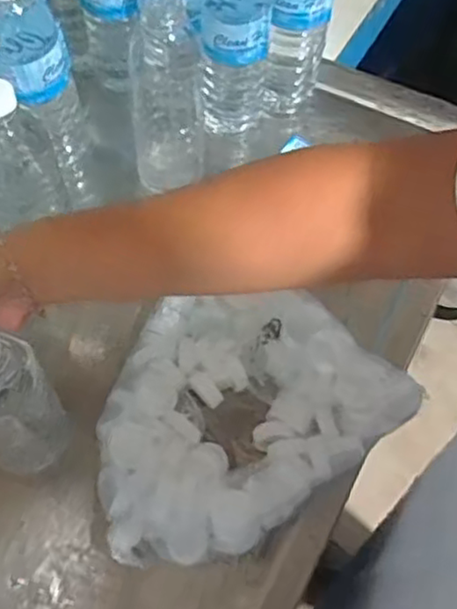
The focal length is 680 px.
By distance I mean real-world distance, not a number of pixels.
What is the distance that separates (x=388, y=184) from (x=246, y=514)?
24.7 cm

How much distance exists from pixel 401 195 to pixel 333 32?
91.6 cm

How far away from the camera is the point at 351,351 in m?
0.521

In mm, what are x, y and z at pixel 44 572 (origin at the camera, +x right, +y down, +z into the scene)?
(-132, 191, 493)

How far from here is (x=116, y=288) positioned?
0.430 m

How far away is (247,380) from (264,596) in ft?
0.498

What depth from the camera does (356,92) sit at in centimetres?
69.5

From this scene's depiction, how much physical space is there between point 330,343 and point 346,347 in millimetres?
13

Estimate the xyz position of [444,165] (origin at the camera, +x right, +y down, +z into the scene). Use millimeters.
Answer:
(113, -73, 363)

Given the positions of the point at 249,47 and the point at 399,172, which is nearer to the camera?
the point at 399,172

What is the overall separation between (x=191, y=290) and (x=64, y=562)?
22.6cm

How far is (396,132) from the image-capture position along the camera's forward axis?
682 millimetres

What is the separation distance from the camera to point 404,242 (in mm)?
387

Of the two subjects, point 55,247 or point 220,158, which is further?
point 220,158

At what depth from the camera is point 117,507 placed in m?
0.486

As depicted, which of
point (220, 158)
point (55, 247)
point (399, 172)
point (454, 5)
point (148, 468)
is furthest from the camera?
point (454, 5)

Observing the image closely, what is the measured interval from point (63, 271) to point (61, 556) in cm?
21.7

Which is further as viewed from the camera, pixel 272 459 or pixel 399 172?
pixel 272 459

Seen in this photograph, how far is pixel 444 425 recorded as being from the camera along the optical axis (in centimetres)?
147.6

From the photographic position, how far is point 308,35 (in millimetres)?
606

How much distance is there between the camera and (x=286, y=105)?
67.2cm

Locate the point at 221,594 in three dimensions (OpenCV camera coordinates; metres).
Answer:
(-0.005, 0.202, 0.491)

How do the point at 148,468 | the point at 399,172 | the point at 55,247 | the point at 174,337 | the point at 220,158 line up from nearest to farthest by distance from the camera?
1. the point at 399,172
2. the point at 55,247
3. the point at 148,468
4. the point at 174,337
5. the point at 220,158
